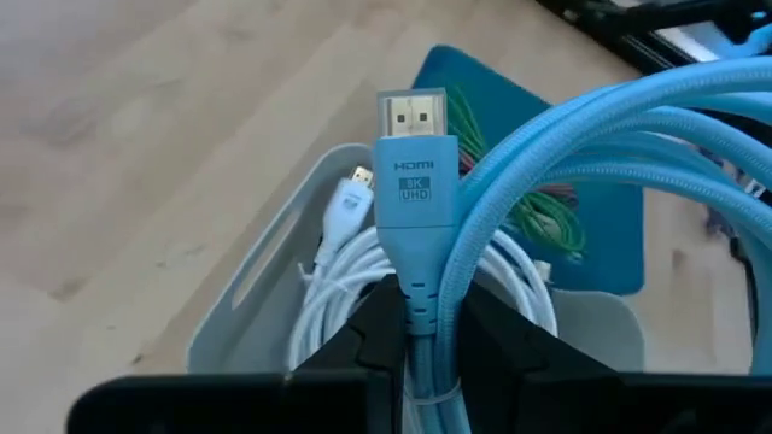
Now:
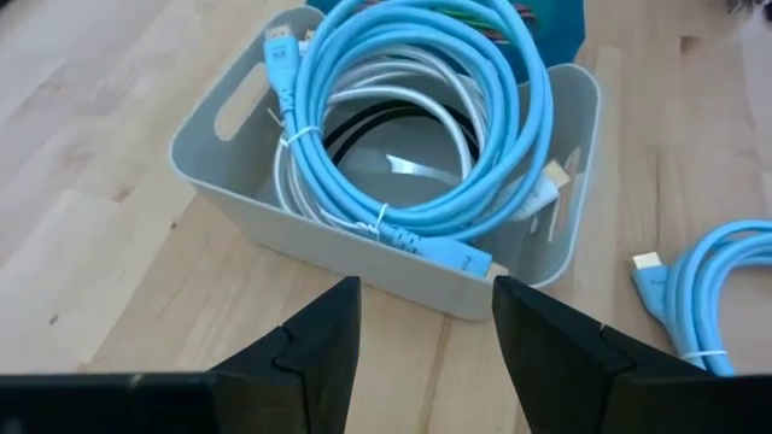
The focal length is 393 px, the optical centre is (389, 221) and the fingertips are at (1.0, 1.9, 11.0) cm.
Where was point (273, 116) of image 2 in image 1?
[300, 268]
